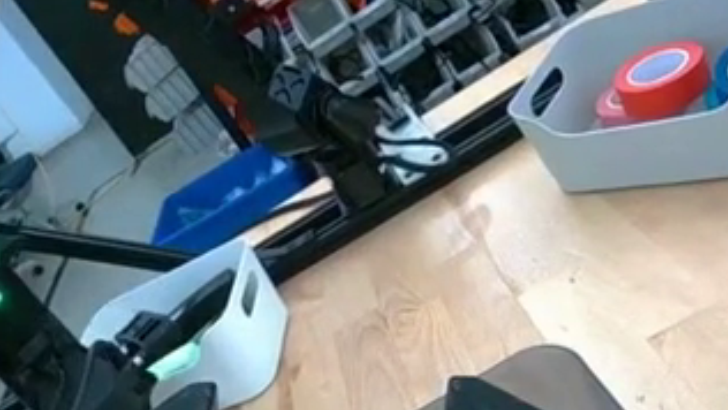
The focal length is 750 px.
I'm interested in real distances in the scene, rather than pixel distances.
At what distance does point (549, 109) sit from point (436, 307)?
0.623 ft

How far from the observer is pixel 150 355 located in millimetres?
527

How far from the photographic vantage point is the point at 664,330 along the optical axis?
0.455m

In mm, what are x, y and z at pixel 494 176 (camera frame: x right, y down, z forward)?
(116, -24, 714)

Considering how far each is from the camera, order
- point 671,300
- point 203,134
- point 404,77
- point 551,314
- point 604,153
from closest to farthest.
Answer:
point 671,300 → point 551,314 → point 604,153 → point 404,77 → point 203,134

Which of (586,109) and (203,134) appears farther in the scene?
(203,134)

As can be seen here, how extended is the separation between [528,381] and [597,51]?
386mm

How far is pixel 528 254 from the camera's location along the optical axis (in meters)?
0.585

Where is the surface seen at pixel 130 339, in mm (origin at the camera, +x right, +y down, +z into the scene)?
(-174, 100, 529)

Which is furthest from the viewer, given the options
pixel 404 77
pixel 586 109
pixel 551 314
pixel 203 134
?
pixel 203 134

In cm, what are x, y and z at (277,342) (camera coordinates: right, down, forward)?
(-7.6, 12.0, 64.2)

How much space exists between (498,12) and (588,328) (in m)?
2.087

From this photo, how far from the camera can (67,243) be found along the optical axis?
696 millimetres

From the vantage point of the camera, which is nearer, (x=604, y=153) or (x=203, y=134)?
(x=604, y=153)

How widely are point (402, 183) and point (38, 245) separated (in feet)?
1.185

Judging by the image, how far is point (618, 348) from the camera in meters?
0.461

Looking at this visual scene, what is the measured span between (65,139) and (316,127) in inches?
183.66

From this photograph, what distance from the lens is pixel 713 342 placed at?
43.1 cm

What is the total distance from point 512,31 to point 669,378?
215.6 cm

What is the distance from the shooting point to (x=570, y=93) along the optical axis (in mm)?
661

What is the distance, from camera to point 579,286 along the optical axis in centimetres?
52.6

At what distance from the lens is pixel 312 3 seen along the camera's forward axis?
97.94 inches

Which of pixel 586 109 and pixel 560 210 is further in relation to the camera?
pixel 586 109
